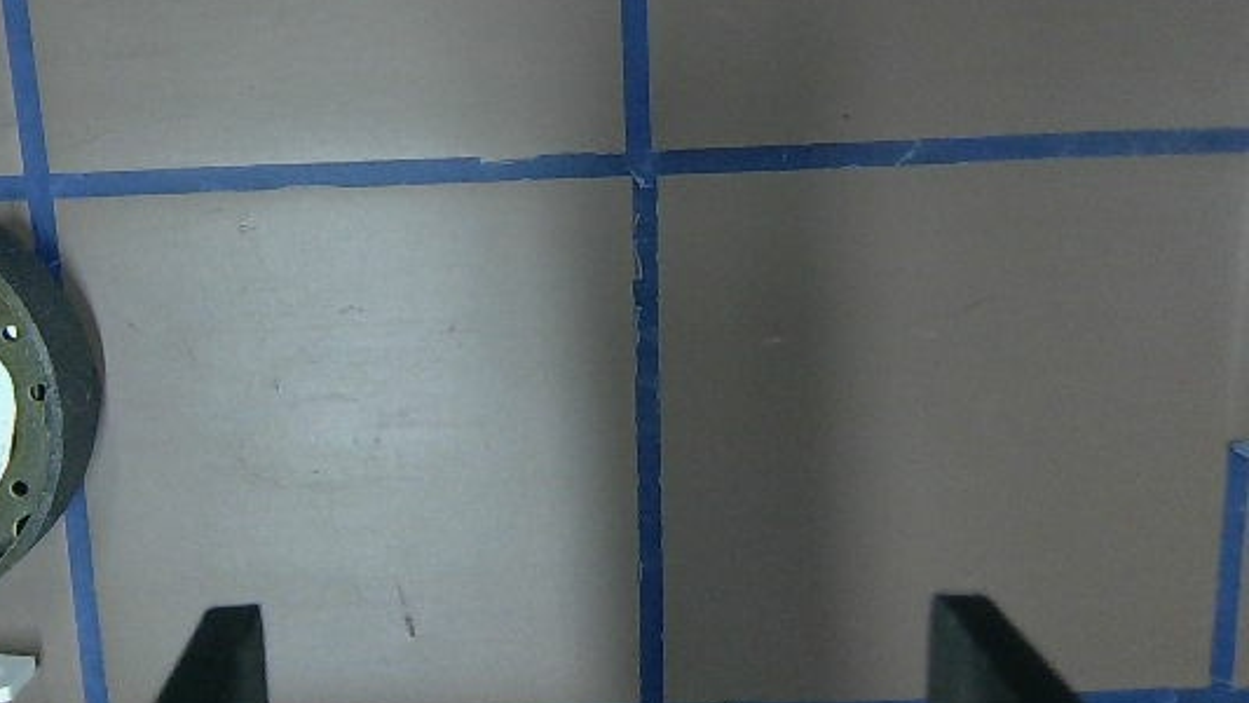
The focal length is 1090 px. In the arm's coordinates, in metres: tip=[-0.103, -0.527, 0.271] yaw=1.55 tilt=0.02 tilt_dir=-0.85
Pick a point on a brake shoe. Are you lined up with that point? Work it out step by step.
Brake shoe: at (8, 408)
Where the gripper would land: (554, 288)
Gap right in the picture ≈ -0.219 m
Gap up in the picture ≈ -0.044 m
Picture right, in the arm's axes = (cos(yaw), sin(yaw)) = (cos(1.55), sin(1.55)) = (0.021, 1.000)
Picture up, in the arm's axes = (-sin(yaw), cos(yaw)) = (-1.000, 0.021)
Move = gap right × picture right + gap up × picture up = -0.219 × (0.021, 1.000) + (-0.044) × (-1.000, 0.021) = (0.039, -0.220) m
Target = tip + move = (-0.103, -0.527) + (0.039, -0.220) = (-0.064, -0.747) m
Length of the move = √(0.039² + (-0.220)²) = 0.223 m
Lined up (within 0.02 m)? 0.223 ≥ 0.02, so no
